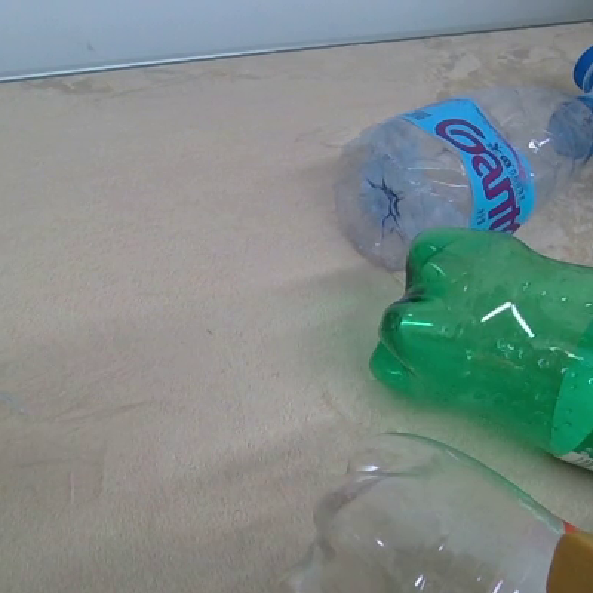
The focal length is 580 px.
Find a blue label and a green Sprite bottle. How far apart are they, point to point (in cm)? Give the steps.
Blue label: at (497, 163), depth: about 23.8 cm
Green Sprite bottle: at (555, 371), depth: about 16.4 cm
Difference across the image: about 8.5 cm
Depth difference = 23.8 - 16.4 = 7.4 cm
Straight-line distance = sqrt(difference across the image^2 + depth difference^2) = sqrt(8.5^2 + 7.4^2) = 11.3 cm
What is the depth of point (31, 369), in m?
0.21
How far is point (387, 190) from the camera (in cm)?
24.2
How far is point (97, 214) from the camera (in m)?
0.28
